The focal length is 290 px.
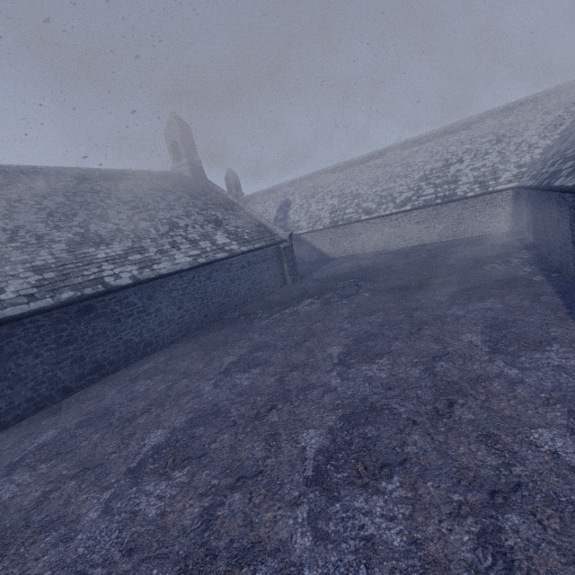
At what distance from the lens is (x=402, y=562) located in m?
2.90

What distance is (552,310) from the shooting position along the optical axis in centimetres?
732

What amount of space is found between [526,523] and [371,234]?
2345 cm

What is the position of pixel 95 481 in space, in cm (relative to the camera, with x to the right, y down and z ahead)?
(-337, 340, 505)

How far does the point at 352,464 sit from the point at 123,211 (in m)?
14.6

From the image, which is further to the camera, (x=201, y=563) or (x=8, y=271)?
(x=8, y=271)

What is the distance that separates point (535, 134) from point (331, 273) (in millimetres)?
17204

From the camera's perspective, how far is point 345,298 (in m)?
12.7

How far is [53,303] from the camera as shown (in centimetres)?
872

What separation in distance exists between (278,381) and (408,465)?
3.58 m

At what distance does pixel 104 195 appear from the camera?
1438cm

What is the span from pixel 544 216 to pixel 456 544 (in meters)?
13.6

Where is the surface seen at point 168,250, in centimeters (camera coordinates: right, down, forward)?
(-541, -170, 1307)

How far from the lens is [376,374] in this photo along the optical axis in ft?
20.7

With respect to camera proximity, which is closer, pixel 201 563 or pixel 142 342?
pixel 201 563

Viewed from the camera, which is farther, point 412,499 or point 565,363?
point 565,363

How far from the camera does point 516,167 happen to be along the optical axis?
765 inches

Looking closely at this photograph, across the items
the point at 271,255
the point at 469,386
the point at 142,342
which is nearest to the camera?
the point at 469,386

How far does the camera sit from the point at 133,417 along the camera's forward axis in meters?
6.89

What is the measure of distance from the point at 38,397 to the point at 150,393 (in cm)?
352

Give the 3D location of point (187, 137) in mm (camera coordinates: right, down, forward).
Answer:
(-7094, -10593, 20359)

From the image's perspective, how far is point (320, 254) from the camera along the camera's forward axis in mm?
28031

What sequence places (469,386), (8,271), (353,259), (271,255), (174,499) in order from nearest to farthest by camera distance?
(174,499), (469,386), (8,271), (271,255), (353,259)
